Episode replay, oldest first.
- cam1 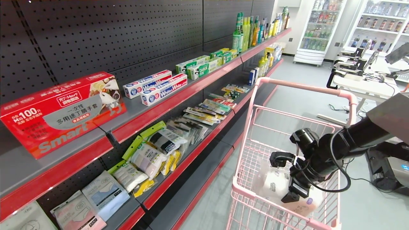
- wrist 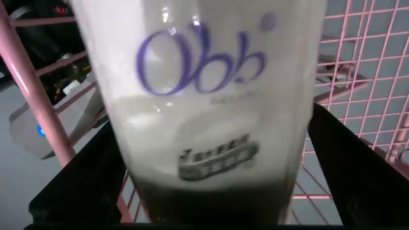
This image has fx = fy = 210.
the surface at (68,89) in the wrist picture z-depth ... 69.2 centimeters
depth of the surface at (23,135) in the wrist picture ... 68.9 centimeters
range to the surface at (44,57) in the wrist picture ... 62.4 centimeters
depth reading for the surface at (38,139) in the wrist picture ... 70.4 centimeters
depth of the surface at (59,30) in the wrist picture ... 54.7 centimeters
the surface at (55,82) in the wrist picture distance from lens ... 72.4 centimeters
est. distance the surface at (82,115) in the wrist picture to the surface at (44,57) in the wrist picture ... 20.2 centimeters
